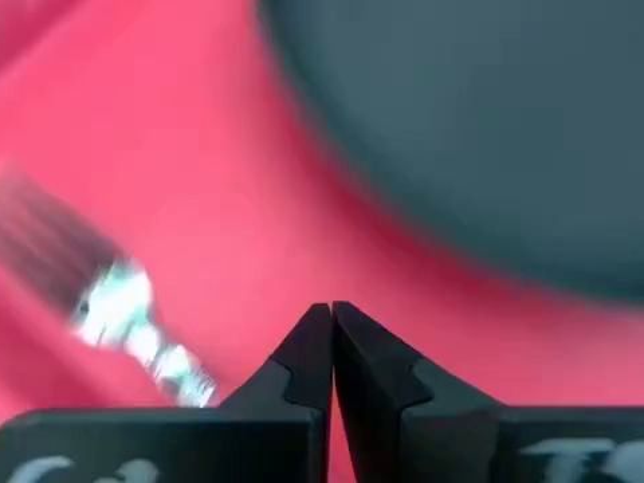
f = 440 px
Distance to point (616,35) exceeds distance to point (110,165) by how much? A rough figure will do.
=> 36 millimetres
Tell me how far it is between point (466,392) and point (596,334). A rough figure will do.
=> 133 millimetres
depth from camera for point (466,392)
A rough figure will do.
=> 64 millimetres
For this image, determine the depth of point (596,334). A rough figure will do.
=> 168 millimetres
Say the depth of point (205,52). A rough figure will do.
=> 180 millimetres
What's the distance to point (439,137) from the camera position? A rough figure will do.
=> 174 millimetres
